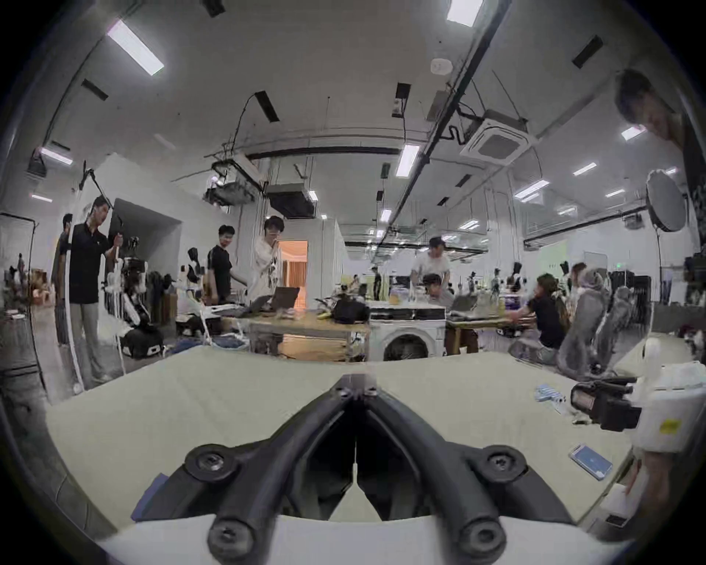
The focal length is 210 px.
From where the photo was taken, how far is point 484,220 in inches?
246.54

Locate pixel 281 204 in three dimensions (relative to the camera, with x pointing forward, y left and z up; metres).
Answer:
(5.305, 1.967, 2.177)

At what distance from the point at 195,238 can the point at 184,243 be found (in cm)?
41.0

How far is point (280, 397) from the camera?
67.5cm

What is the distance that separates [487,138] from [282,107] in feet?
14.93

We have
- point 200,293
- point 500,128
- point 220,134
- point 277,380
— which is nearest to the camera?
point 277,380

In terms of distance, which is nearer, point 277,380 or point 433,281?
point 277,380

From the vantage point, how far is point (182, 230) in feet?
12.07

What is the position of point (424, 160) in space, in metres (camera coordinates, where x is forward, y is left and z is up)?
(3.742, -1.479, 2.557)

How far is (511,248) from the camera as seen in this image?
17.699 feet

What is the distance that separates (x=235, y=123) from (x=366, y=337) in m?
6.16

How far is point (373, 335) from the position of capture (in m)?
1.48

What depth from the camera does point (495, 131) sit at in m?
2.04

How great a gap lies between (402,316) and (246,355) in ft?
3.51

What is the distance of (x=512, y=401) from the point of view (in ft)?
1.82

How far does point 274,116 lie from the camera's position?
13.211 feet

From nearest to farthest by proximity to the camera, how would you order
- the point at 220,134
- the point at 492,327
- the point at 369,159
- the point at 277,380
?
the point at 277,380 → the point at 492,327 → the point at 220,134 → the point at 369,159

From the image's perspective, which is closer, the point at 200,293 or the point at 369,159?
the point at 200,293

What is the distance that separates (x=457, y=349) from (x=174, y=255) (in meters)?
5.41

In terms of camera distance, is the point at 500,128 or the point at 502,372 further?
the point at 500,128

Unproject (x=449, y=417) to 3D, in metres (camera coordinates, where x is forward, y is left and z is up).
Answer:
(0.549, -0.314, -0.439)

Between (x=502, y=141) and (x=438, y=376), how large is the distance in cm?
348.8

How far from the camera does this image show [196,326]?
281.9cm
